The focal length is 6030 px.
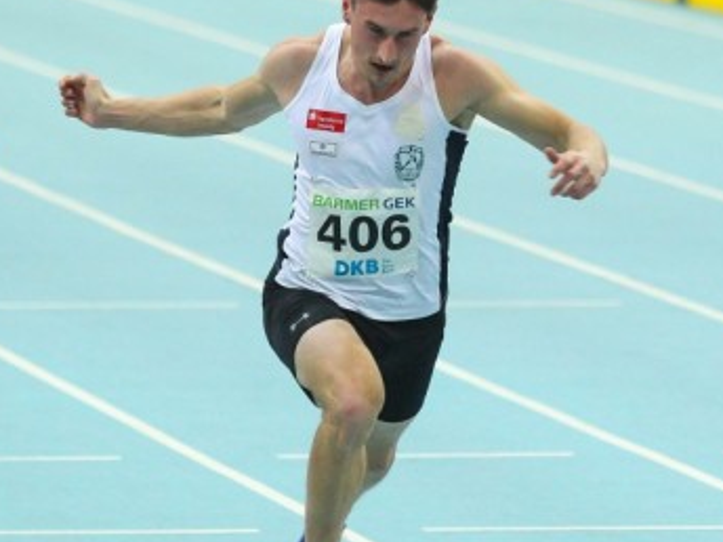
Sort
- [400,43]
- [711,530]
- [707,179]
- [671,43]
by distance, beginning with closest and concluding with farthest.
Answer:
[400,43] → [711,530] → [707,179] → [671,43]

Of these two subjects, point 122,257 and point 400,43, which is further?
point 122,257

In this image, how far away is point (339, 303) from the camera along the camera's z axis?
1559 centimetres

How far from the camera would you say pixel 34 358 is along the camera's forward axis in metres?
23.5

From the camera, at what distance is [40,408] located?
72.2 feet

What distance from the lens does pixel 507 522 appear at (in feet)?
63.9

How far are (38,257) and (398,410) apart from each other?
36.4ft

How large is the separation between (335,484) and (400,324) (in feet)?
2.05

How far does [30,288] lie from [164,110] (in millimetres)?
9761

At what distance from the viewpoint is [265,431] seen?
21.7m

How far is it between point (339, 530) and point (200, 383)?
7.53 metres

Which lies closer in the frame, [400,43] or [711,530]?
[400,43]

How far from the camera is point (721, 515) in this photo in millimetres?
19697

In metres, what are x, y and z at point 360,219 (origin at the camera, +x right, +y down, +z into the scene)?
(0.00, -0.13, 15.39)

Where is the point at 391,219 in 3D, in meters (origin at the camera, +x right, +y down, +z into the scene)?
(0.08, -0.13, 15.40)

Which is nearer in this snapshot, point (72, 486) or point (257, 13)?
point (72, 486)

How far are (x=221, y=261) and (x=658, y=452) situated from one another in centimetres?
594

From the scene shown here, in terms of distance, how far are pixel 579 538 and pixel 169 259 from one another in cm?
810

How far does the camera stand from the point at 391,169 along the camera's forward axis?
1528 cm

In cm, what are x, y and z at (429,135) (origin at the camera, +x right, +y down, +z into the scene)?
(17, -34, 1529)

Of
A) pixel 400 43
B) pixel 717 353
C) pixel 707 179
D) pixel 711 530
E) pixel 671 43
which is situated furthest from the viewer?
pixel 671 43

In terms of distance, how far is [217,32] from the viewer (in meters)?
39.2

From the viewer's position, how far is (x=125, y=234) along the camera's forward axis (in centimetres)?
2796
